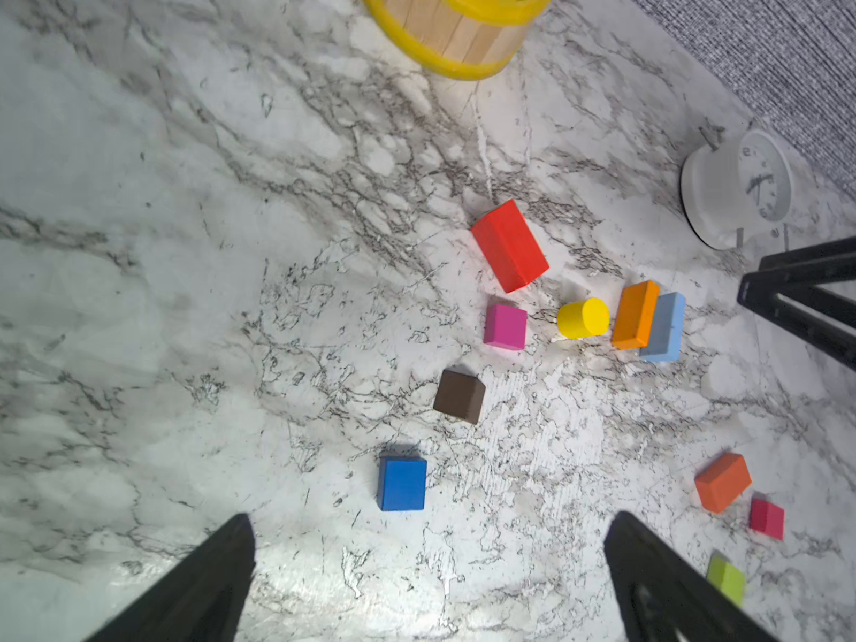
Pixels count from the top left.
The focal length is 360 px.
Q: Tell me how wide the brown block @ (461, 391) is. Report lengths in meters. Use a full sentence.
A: The true width of the brown block @ (461, 391) is 0.034m.
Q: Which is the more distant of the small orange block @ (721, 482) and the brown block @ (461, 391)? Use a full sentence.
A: Of the small orange block @ (721, 482) and the brown block @ (461, 391), the one farther from the camera is the small orange block.
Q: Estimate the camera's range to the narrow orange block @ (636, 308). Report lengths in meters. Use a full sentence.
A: The range from the camera to the narrow orange block @ (636, 308) is 0.329m.
